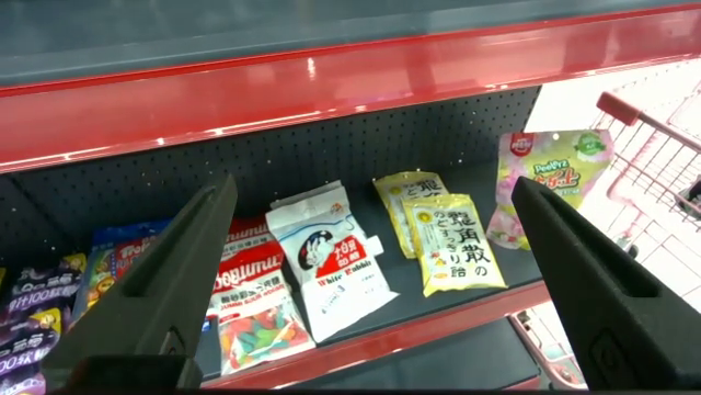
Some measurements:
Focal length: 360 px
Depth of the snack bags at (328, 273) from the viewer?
around 0.53 m
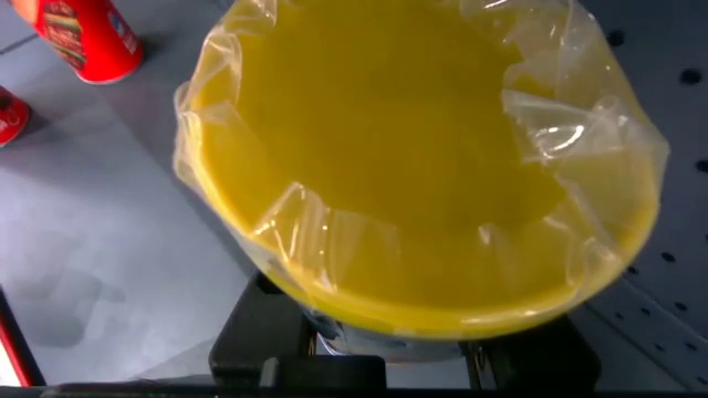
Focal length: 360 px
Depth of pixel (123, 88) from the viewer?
around 0.34 m
